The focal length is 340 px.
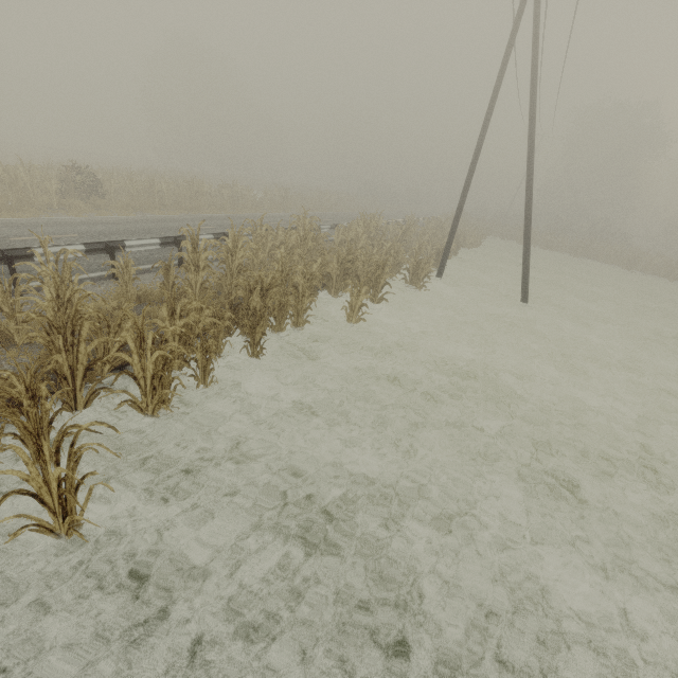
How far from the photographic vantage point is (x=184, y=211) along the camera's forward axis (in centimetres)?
2020

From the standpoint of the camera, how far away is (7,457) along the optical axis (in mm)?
4270

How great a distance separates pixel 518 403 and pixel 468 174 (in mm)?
10479

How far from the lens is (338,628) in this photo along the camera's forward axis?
328 cm

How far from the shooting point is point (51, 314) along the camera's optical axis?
15.3ft

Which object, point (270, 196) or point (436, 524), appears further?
point (270, 196)

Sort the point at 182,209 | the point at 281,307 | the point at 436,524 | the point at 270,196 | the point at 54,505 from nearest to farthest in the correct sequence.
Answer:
the point at 54,505 → the point at 436,524 → the point at 281,307 → the point at 182,209 → the point at 270,196

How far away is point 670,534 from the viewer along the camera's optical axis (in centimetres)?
499

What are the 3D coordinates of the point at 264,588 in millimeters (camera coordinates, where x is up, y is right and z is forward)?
(-2563, -767, 3482)

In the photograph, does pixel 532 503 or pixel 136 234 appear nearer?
pixel 532 503

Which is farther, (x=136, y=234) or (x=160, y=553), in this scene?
(x=136, y=234)

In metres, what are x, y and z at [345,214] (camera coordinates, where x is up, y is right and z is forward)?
(11.50, 0.64, 31.33)

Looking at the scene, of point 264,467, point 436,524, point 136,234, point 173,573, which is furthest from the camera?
point 136,234

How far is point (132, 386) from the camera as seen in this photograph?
581 centimetres

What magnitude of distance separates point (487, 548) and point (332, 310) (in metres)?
7.64

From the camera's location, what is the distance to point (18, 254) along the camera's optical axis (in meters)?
7.09

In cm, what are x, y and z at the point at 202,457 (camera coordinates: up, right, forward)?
(-168, -194, 482)

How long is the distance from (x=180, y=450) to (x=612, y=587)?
5824 mm

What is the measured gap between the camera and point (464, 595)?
12.3 feet
